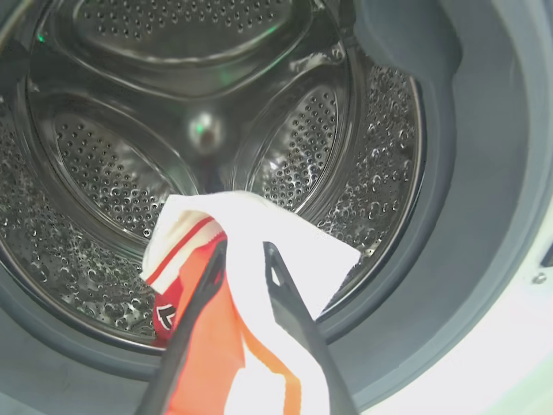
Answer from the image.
**Question:** 8 cm: is the spot at pixel <506, 231> farther than that from the camera?
**Answer:** Yes.

**Question:** What distance is the spot at pixel <122, 83> from the camera at? (Unit: centimetres)
**Answer:** Roughly 34.1 cm from the viewpoint.

**Question:** distance the spot at pixel <75, 336> and the spot at pixel <498, 373>
(Unit: centimetres)
**Answer:** Around 31.5 cm.

**Question:** For this image, is the spot at pixel <385, 270> less than 10 cm away from the camera?
**Answer:** No.

**Question:** So how far away from us is the spot at pixel <498, 373> in this picture? (Unit: centimetres)
**Answer:** Somewhere near 20.3 cm.

